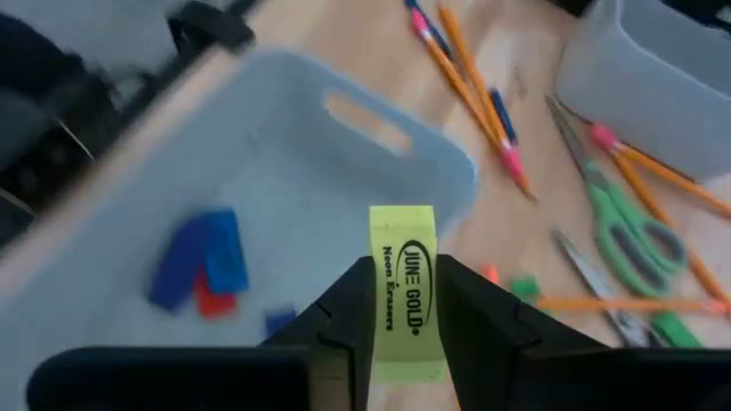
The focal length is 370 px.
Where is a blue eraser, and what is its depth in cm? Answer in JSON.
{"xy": [226, 275], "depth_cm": 20.4}
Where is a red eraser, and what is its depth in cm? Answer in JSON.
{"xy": [217, 304], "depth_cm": 20.5}
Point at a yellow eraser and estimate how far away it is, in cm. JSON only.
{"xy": [407, 347], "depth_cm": 9.1}
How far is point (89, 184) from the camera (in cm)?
21.7
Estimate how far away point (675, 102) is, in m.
0.291
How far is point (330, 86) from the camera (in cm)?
19.8
